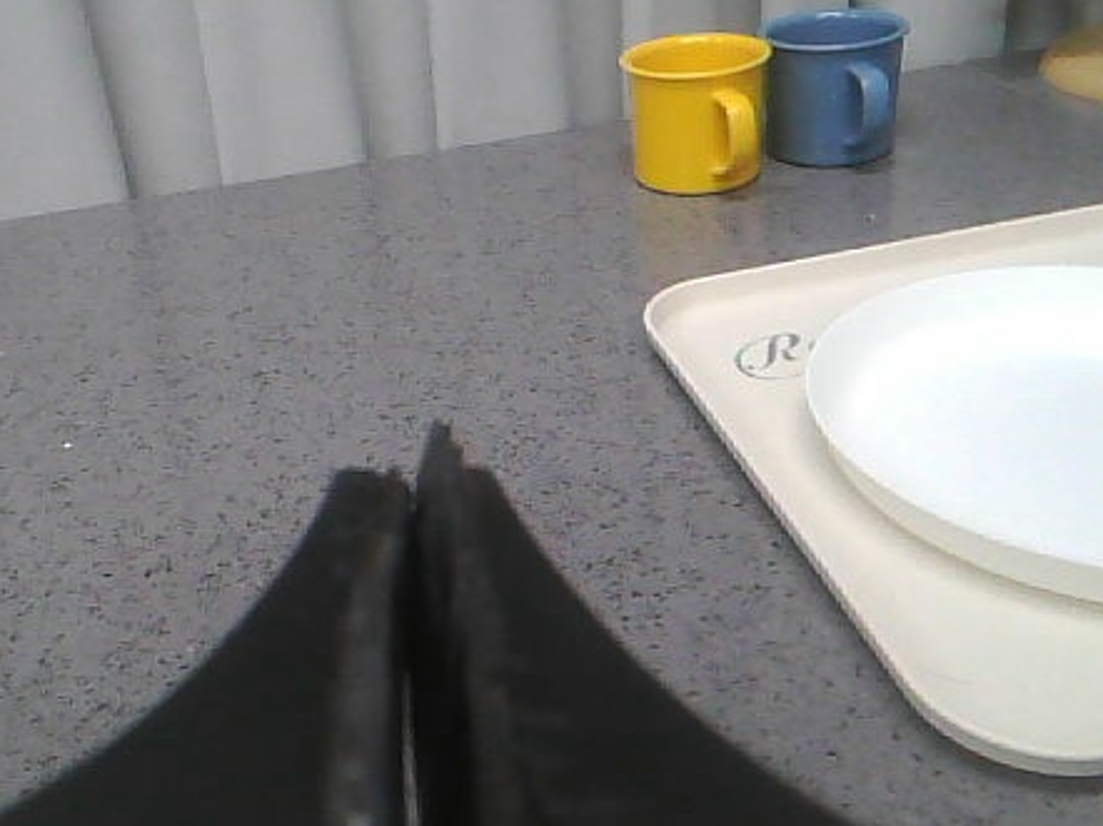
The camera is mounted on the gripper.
- To drag the round white plate at pixel (1019, 410) toward the centre of the photo, which way should it be pulled, left or right?
(1) left (2) right
- (1) left
- Which side edge of the image, right or left, would the tray at pixel (1046, 682) reach first if pushed sideways along the shortest route out?
(1) left (2) right
- (2) right
